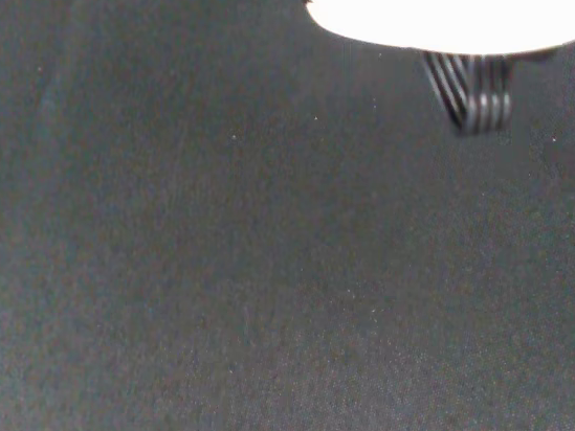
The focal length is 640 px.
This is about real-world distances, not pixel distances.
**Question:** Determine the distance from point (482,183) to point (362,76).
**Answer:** Roughly 5.0 centimeters.

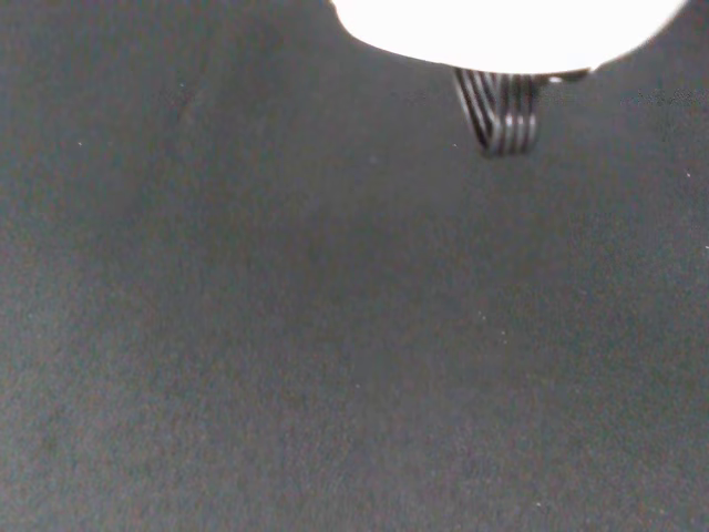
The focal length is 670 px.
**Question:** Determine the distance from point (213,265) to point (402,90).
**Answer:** Roughly 9.0 centimeters.

